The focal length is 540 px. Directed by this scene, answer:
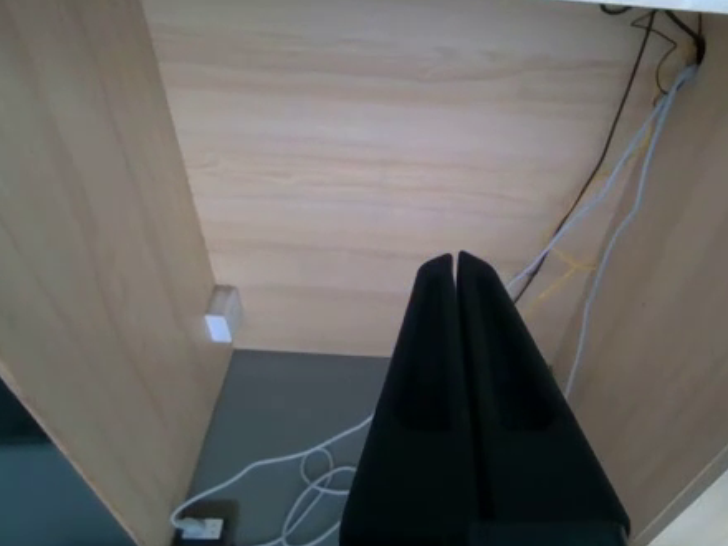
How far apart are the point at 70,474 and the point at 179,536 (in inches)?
9.00

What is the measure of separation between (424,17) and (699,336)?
0.541 meters

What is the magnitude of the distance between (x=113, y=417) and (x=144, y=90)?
0.442 m

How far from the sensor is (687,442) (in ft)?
2.103

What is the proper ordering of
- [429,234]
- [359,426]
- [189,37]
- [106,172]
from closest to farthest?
[106,172] < [189,37] < [429,234] < [359,426]

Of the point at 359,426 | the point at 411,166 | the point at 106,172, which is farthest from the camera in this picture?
the point at 359,426

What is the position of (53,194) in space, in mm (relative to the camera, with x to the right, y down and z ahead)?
(-326, -82, 614)

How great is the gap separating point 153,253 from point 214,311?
0.803 feet

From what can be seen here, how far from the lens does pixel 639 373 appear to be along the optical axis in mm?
772

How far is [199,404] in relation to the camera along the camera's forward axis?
3.421ft

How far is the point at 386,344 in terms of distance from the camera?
1191 mm

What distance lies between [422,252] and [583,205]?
29.4 centimetres

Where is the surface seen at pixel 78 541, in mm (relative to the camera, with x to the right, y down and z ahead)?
(-475, 451, 944)

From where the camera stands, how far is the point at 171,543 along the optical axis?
964 millimetres

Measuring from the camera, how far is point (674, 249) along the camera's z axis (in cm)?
70.4

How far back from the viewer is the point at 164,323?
2.898ft

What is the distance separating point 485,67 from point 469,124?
0.089m

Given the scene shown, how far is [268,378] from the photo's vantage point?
1.153 m

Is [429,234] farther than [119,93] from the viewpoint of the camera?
Yes

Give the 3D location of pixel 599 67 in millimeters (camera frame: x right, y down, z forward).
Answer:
(327, -286, 746)

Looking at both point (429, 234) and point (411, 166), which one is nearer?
point (411, 166)

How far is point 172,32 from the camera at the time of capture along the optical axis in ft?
2.576

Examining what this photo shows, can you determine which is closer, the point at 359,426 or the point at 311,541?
the point at 311,541
